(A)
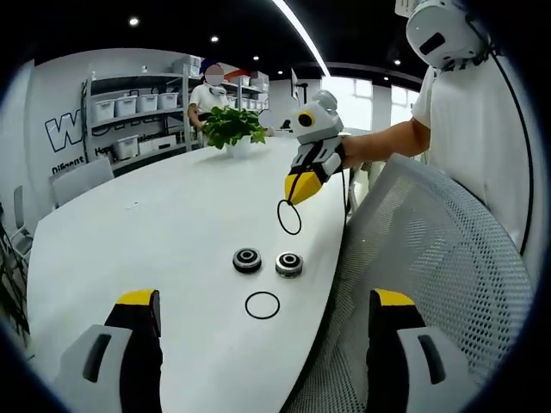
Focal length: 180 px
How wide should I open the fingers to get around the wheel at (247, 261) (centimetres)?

4.3 centimeters

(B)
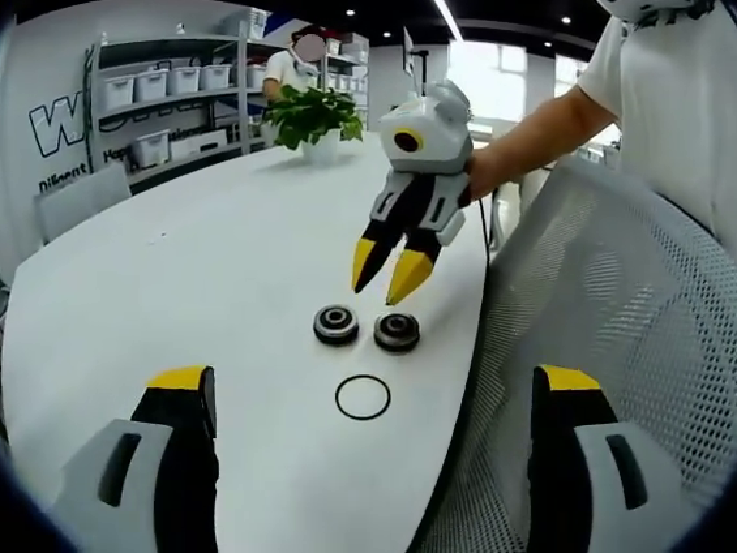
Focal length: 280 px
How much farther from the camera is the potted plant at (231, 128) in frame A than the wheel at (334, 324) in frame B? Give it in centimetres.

63.1 centimeters

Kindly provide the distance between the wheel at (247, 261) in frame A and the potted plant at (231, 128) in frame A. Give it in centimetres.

81.9 centimeters

